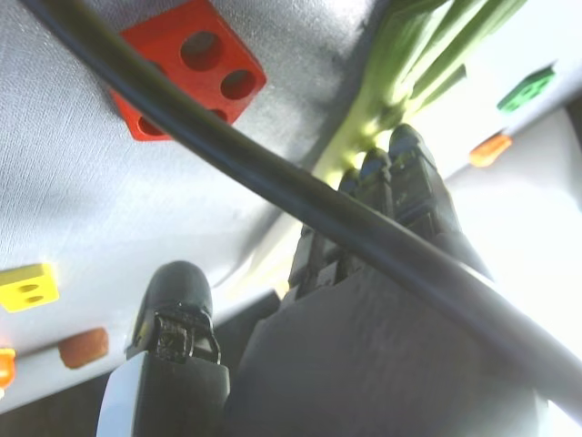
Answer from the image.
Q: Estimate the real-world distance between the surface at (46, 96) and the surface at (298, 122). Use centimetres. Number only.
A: 10.0
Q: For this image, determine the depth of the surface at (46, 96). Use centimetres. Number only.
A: 8.4
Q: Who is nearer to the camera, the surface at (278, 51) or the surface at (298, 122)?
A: surface at (278, 51)
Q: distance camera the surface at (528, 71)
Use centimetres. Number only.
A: 23.2
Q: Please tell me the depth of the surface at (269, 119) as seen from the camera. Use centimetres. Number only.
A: 13.9
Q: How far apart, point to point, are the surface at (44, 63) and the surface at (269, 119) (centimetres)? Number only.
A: 8.2
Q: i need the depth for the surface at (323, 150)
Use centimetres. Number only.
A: 18.2
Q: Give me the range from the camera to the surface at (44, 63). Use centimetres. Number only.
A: 7.6
